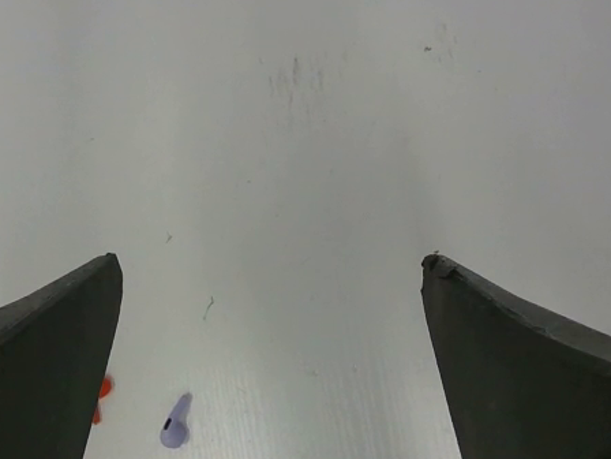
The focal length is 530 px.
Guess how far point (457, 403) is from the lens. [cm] 12.5 centimetres
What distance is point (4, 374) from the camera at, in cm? 8.3 centimetres
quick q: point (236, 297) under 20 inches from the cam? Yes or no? yes
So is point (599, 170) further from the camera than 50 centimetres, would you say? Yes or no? no
